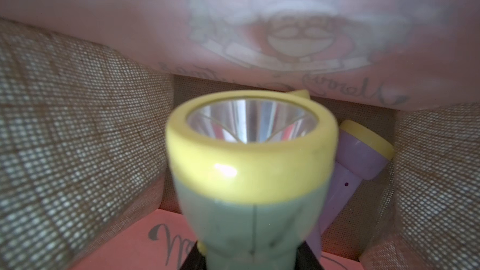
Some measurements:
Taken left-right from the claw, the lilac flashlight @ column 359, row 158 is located 0.09 meters to the right.
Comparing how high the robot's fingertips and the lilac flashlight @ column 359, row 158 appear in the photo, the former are lower.
